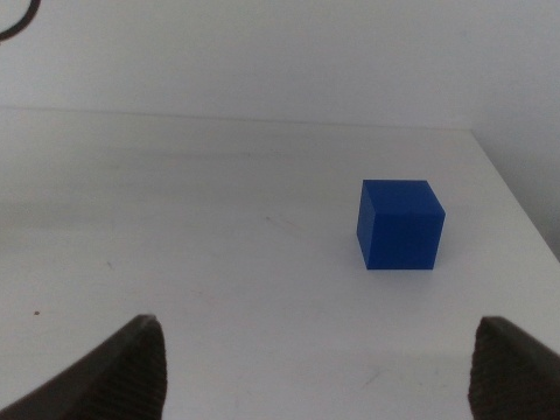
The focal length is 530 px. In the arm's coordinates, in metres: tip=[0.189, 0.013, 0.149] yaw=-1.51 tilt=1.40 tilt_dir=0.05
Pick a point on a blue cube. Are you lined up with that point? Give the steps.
Blue cube: pixel (399, 224)
Going straight down, the gripper lands: below the image
Offset right in the image ≈ 0.077 m
Offset up in the image ≈ 0.239 m
Image right, in the arm's axes = (cos(yaw), sin(yaw)) = (cos(-1.51), sin(-1.51)) = (0.061, -0.998)
Image up, in the arm's axes = (-sin(yaw), cos(yaw)) = (0.998, 0.061)
Move = offset right × image right + offset up × image up = 0.077 × (0.061, -0.998) + 0.239 × (0.998, 0.061) = (0.243, -0.062) m
New position = tip + move = (0.189, 0.013) + (0.243, -0.062) = (0.432, -0.049) m
Distance to move = √(0.243² + (-0.062)²) = 0.251 m
Lined up (within 0.02 m)? 0.251 ≥ 0.02, so no
